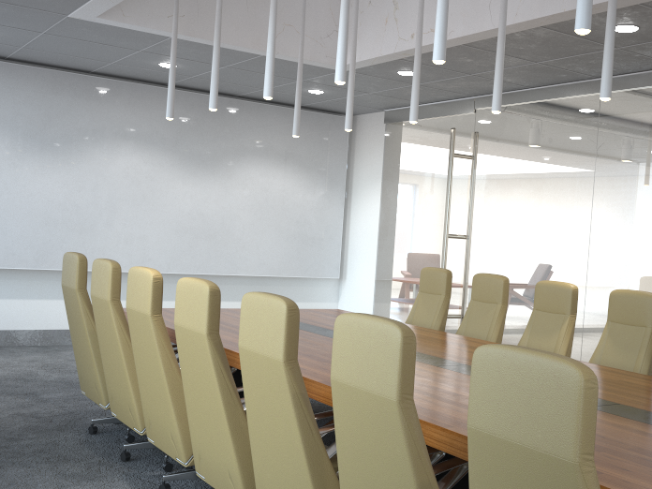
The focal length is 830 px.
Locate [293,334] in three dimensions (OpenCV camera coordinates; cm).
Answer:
(-13, 38, 346)

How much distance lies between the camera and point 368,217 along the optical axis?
12415mm

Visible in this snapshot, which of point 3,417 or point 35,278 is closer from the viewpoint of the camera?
point 3,417

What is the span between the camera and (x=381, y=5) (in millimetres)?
8438

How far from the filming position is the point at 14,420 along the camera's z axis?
687 centimetres

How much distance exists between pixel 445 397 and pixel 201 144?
26.3 feet

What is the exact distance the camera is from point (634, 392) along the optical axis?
462 centimetres

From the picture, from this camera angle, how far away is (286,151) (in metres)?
12.2

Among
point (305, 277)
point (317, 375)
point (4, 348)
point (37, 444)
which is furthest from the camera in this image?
point (305, 277)

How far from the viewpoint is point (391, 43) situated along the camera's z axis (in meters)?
8.26

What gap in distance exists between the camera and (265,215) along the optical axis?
39.6 feet

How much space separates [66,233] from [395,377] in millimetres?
8671

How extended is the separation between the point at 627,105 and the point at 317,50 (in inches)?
130

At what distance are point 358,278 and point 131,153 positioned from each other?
3.79m

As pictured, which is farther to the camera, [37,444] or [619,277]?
[619,277]

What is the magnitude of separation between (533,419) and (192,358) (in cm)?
249

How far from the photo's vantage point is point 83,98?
10703 mm

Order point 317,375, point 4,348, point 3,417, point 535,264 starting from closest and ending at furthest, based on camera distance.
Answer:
point 317,375
point 3,417
point 535,264
point 4,348

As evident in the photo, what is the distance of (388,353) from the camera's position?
279cm

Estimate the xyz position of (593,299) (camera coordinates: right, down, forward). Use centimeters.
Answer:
(283, 58, 862)

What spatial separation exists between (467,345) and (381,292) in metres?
5.70

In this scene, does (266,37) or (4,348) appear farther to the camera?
(4,348)

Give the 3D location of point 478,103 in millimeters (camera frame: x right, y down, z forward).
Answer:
(1905, -1763, 10320)
